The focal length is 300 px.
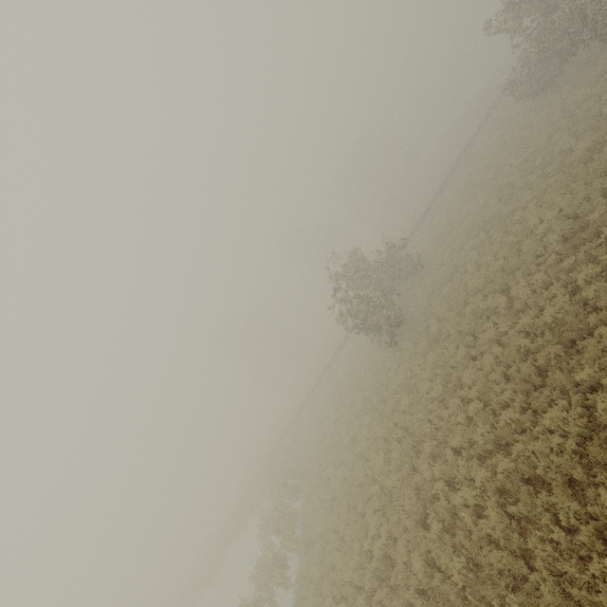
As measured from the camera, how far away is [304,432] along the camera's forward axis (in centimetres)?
3067

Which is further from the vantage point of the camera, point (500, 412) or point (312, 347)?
point (312, 347)

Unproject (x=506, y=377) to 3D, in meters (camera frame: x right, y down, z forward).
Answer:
(7.02, 2.54, 10.48)

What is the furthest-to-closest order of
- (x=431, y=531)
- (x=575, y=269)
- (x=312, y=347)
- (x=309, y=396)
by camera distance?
(x=312, y=347) → (x=309, y=396) → (x=575, y=269) → (x=431, y=531)

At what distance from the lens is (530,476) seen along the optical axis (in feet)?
25.0

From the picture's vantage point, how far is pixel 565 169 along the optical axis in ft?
45.7

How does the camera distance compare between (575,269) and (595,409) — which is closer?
(595,409)

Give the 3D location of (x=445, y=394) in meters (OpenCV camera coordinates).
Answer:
(5.97, 3.81, 12.77)

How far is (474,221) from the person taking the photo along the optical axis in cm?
2017

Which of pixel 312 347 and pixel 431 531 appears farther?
pixel 312 347

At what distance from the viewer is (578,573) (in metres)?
5.82

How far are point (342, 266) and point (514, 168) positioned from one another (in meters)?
12.9

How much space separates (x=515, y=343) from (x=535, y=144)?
602 inches

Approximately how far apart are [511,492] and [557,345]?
4.30 m

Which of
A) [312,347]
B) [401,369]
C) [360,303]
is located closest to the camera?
[401,369]

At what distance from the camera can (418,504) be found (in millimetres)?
10273

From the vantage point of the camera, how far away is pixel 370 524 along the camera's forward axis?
11492 mm

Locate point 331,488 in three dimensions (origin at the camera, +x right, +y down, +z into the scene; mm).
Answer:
(1584, 10500, 17188)

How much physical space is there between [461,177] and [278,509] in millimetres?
33457

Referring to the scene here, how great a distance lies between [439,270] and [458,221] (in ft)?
16.4

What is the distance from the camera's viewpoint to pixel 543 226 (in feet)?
41.7
